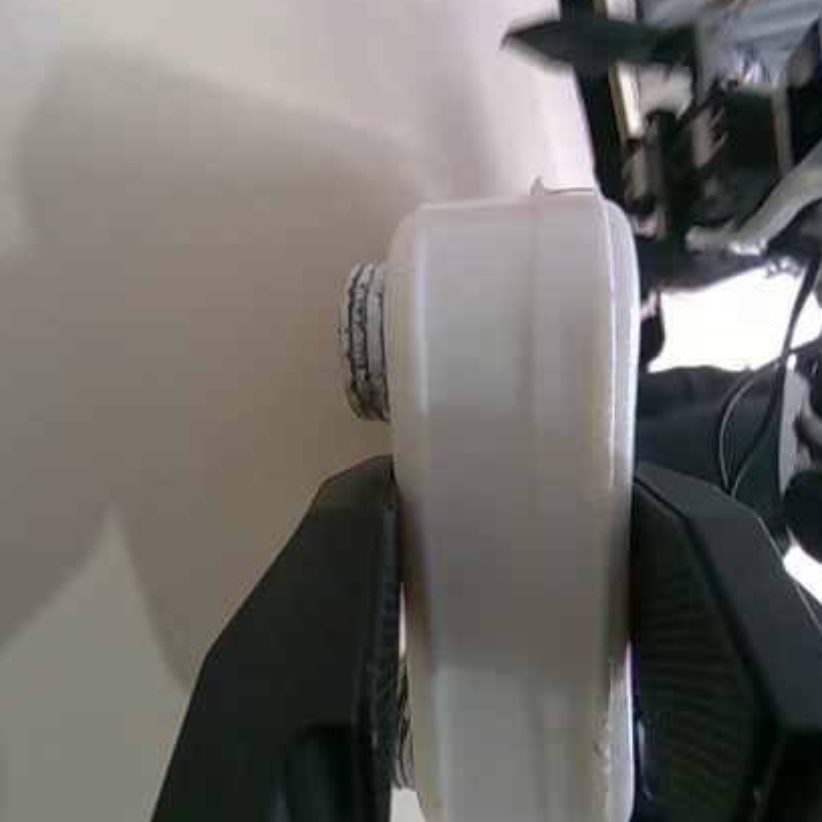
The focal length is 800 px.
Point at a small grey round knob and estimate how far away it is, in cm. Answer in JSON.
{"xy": [361, 343], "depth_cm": 9.8}
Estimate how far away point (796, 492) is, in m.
0.436
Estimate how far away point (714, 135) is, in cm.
27.3
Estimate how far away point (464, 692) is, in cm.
9.3
